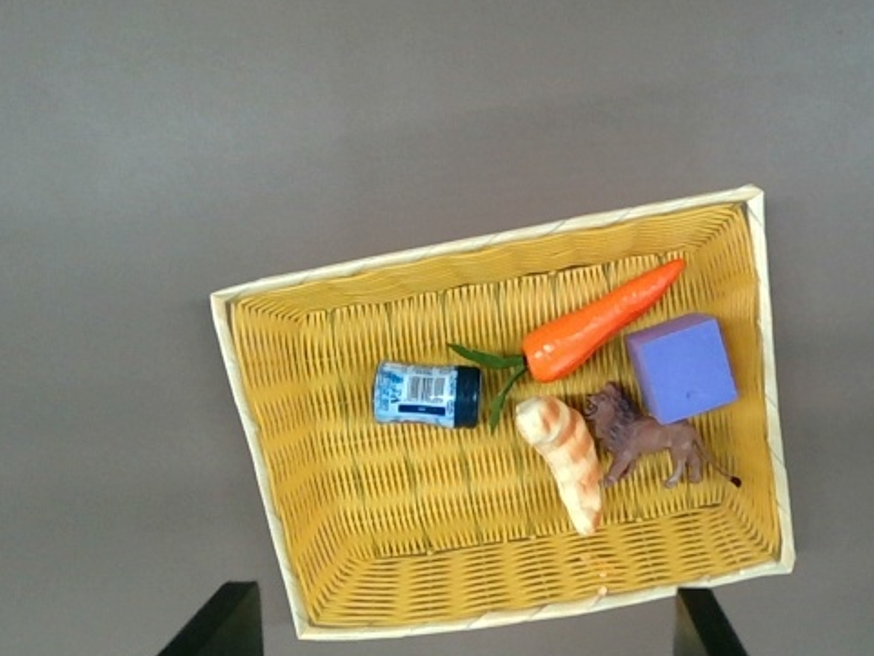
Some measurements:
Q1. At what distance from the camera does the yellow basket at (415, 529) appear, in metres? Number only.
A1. 0.586

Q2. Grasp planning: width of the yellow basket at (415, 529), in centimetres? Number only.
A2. 38.2

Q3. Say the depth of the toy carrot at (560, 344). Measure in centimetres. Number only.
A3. 52.4

